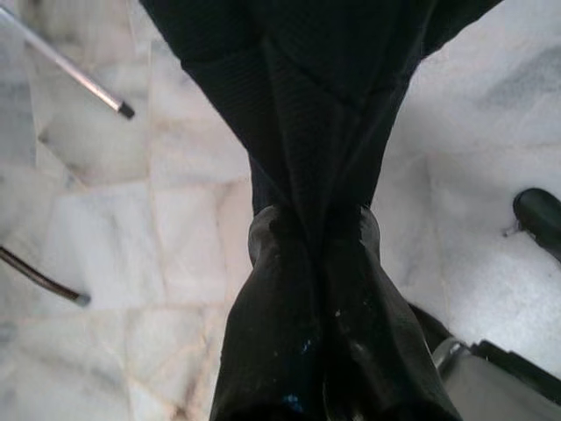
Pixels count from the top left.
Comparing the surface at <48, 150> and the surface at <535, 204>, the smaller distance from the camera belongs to the surface at <535, 204>.
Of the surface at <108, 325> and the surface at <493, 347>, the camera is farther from the surface at <108, 325>.
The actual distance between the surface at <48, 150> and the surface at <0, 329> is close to 440 mm.
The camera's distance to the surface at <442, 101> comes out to 624 mm.
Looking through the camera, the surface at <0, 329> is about 832 mm away.
